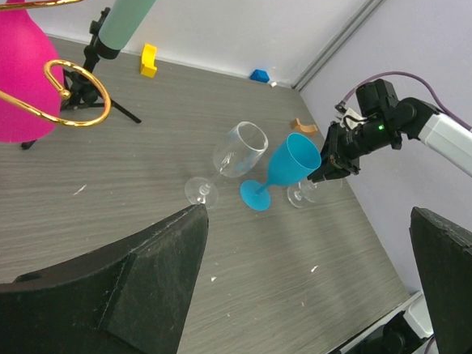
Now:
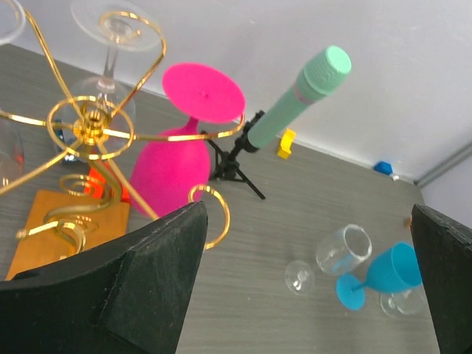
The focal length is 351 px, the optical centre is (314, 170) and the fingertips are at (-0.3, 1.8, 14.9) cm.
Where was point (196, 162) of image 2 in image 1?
[40, 55]
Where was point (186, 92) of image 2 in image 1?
out of view
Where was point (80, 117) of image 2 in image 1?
out of view
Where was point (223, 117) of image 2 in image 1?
out of view
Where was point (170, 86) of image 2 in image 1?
out of view
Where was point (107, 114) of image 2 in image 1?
out of view
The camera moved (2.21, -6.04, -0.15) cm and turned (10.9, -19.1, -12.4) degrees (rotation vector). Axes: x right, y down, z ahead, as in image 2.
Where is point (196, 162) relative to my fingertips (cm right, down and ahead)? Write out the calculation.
In image 1: (40, 55)
Lens distortion: small
Without the rotation = (40, 55) rotated by (-10.9, 19.1, 12.4) degrees = (218, 104)
Disparity in y = 104 - 162 = -58 px
Pixels from centre = 104 - 170 = -66 px
Depth = (focal length · move down - pixels from centre · move ahead) / disparity = (351 · (-6.04) - (-66) · (-0.15)) / (-58) = (-2120.04 - 9.9) / (-58) = -2129.94 / (-58) = 36.7 cm
Right of the camera = (x - centre x) · depth / focal length = (196 - 314) · 36.7 / 351 = -12.3 cm
Down from the camera = (y - centre y) · depth / focal length = (162 - 170) · 36.7 / 351 = -0.8 cm
Offset = (right, down, depth) - fingertips = (-12.3, -0.8, 36.7) - (-0.3, 1.8, 14.9) = (-12.0, -2.6, 21.8) cm
If I closed now, would that point be between the fingertips? no
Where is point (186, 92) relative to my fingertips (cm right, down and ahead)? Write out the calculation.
In image 1: out of view, so can't triangulate
Depth by eye ≈ 30.2 cm
Right of the camera = (x - centre x) · depth / focal length = (186 - 314) · 30.2 / 351 = -11.0 cm
Down from the camera = (y - centre y) · depth / focal length = (92 - 170) · 30.2 / 351 = -6.7 cm
Offset = (right, down, depth) - fingertips = (-11.0, -6.7, 30.2) - (-0.3, 1.8, 14.9) = (-10.7, -8.5, 15.3) cm
If I closed now, would that point be between the fingertips? no
